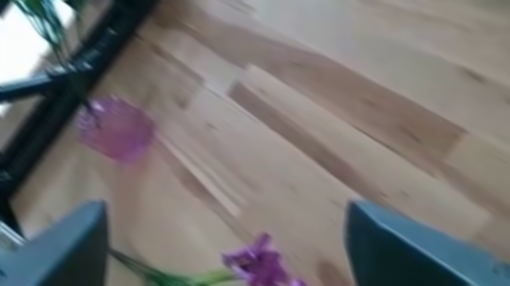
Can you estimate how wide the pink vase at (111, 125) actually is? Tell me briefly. Around 84 mm, I'd say.
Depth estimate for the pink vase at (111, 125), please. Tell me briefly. Somewhere near 544 mm.
